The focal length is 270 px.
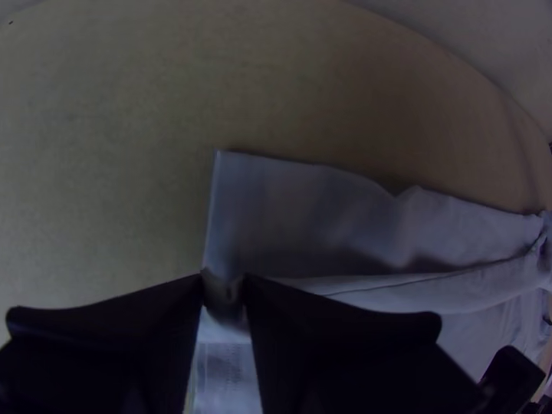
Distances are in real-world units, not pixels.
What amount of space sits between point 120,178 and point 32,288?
0.095 meters

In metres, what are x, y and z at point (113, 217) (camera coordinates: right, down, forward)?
(-0.093, 0.006, 0.132)

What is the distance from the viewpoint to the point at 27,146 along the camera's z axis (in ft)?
0.398

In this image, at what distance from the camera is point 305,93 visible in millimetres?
187

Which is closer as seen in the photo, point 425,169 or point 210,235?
point 210,235

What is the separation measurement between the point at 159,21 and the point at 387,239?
251mm

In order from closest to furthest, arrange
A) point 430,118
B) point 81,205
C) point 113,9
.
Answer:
point 81,205, point 113,9, point 430,118

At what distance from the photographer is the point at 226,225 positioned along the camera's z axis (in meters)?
0.145

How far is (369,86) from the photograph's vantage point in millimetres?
213

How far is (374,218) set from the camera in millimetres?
168

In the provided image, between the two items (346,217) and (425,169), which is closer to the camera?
(346,217)

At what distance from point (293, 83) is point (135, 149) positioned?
123mm

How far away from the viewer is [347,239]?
161mm

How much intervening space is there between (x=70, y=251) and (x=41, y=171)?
0.203ft

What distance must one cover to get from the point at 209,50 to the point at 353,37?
0.510 feet

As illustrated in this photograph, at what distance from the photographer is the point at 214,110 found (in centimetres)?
16.3

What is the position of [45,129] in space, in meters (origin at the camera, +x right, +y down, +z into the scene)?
(-0.158, -0.057, 0.128)

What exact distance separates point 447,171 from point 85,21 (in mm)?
377

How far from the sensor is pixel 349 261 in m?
0.160

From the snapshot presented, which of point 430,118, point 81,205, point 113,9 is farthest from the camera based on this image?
point 430,118

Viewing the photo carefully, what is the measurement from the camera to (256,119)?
6.67 inches

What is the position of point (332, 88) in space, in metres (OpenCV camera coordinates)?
(0.049, -0.094, 0.196)

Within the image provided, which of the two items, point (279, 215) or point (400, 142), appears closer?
point (279, 215)
